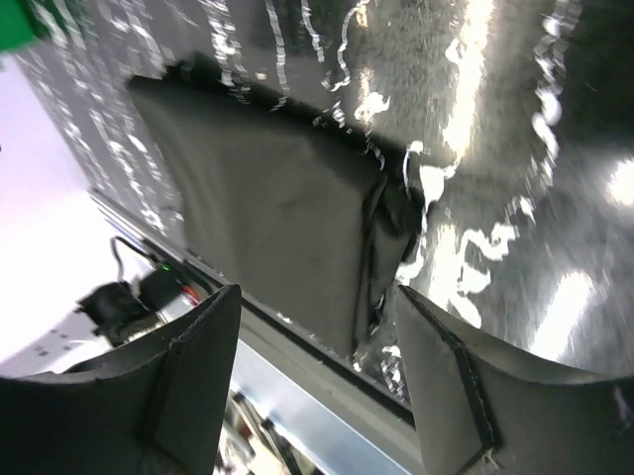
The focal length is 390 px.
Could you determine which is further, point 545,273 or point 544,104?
point 545,273

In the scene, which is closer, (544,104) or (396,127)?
(544,104)

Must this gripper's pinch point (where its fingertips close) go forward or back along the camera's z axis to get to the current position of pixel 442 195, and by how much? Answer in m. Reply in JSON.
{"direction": "forward", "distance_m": 0.047}

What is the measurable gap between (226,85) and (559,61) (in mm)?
202

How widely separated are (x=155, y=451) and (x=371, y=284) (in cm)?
20.0

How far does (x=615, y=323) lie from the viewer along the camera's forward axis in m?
0.173

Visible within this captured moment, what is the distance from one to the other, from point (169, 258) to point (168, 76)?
15.50 inches

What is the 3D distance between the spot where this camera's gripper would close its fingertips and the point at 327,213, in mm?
91

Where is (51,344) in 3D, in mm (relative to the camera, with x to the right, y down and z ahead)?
(-361, 138, 512)

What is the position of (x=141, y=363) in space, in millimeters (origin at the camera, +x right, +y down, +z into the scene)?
(-35, 24, 76)

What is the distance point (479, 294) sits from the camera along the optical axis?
220 millimetres

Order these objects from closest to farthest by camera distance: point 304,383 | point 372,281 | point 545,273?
point 545,273 < point 372,281 < point 304,383

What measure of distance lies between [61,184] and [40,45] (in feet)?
1.122

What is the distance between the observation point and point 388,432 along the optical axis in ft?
1.450

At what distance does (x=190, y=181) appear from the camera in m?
0.323

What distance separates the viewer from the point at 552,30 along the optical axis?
126mm

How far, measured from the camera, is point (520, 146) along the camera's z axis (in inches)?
6.13

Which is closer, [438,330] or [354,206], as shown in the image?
[438,330]

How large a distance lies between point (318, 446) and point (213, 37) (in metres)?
0.721

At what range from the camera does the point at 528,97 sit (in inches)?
5.63

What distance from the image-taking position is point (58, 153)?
71.2 centimetres

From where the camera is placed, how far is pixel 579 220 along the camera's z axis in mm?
157

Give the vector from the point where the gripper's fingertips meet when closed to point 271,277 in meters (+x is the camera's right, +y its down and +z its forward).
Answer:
(-0.039, 0.011, 0.176)

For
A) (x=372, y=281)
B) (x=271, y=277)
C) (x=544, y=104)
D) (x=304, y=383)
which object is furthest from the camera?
(x=304, y=383)

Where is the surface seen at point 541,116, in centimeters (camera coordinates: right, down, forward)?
(8.2, -4.7, 14.4)

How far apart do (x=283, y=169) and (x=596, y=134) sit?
16.1 centimetres

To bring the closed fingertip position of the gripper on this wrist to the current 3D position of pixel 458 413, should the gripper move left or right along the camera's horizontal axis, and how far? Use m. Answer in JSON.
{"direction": "right", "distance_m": 0.031}
